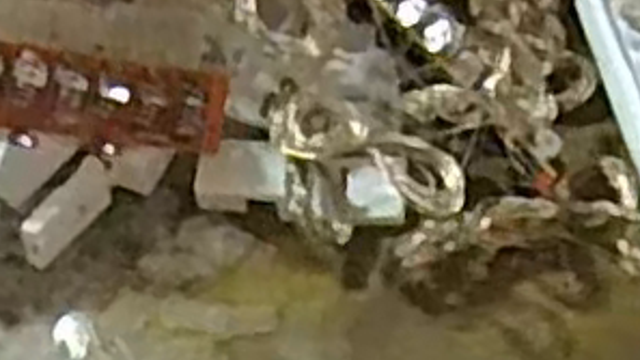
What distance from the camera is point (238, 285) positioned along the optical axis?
34.8cm

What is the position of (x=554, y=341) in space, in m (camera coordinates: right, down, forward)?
(0.059, 0.041, 0.333)

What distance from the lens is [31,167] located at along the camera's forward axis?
1.152 ft

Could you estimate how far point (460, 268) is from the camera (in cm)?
34.7

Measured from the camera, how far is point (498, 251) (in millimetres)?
351

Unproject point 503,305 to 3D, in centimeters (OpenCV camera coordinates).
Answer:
(4.7, 3.2, 34.0)

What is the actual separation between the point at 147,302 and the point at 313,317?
42 mm

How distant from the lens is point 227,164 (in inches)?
13.85

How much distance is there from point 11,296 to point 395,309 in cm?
9.7

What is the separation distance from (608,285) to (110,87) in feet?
0.45

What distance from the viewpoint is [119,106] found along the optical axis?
13.40 inches

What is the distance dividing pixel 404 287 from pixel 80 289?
82mm

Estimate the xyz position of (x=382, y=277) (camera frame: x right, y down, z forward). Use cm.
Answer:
(1.6, 2.5, 34.7)

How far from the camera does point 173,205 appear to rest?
363mm

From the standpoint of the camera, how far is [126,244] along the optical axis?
35.5 cm

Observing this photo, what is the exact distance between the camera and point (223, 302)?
0.34 m
